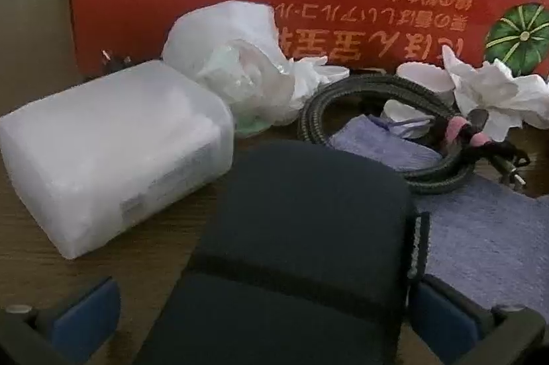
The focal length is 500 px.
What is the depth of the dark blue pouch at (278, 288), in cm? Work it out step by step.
True span ≈ 7.0 cm
Edge pixels: (183, 270), (403, 312)
Span in the image = sqrt((403 - 183)^2 + (312 - 270)^2) = 224 px
Distance = focal length * true span / span in the image = 500 * 7.0 / 224 = 15.6 cm
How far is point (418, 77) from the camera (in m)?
0.287
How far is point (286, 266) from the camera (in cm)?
15.3
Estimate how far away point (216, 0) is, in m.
0.265
